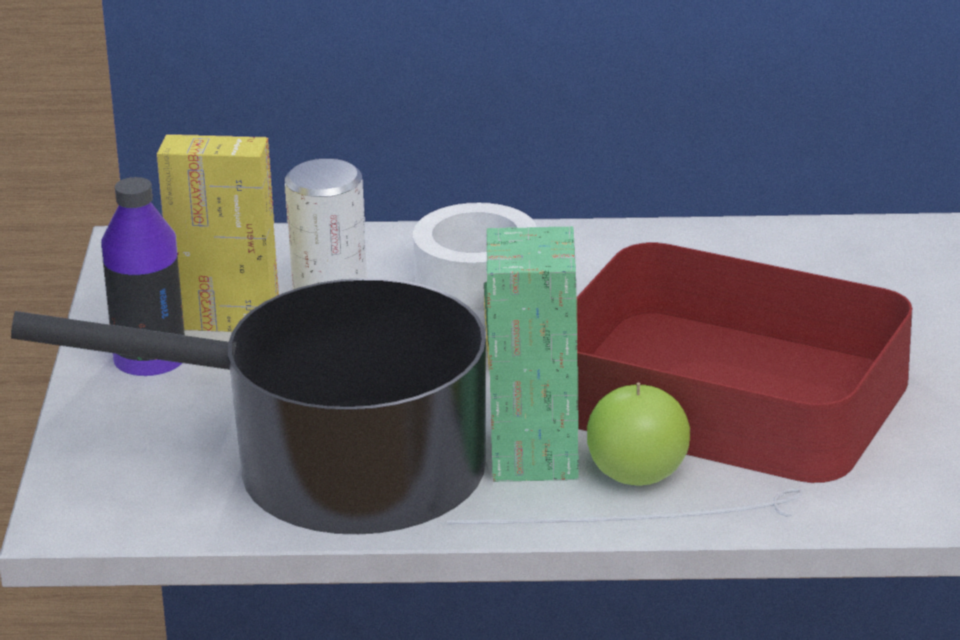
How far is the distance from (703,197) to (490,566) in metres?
0.79

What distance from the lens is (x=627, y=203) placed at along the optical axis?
9.361 feet

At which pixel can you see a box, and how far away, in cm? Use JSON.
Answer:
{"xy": [533, 353], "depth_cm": 217.3}

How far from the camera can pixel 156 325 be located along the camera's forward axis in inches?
93.09

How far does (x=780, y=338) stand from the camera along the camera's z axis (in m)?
2.40

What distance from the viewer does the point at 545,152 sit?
2826mm

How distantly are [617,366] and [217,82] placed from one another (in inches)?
28.00

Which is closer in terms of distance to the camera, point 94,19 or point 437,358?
point 437,358

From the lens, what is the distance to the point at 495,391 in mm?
2190

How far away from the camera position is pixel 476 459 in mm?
2212

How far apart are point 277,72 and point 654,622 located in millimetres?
766

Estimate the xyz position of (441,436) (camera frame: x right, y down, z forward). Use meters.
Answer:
(-0.029, 0.088, 2.157)

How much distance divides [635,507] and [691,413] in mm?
94

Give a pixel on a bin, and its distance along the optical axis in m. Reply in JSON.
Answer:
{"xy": [750, 350], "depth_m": 2.390}

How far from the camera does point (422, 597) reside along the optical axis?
3.10m

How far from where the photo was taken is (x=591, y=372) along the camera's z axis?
7.423 feet

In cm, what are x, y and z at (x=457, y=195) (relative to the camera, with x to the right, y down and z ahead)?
(-2.3, -12.5, 285.2)

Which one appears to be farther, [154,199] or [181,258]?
[154,199]
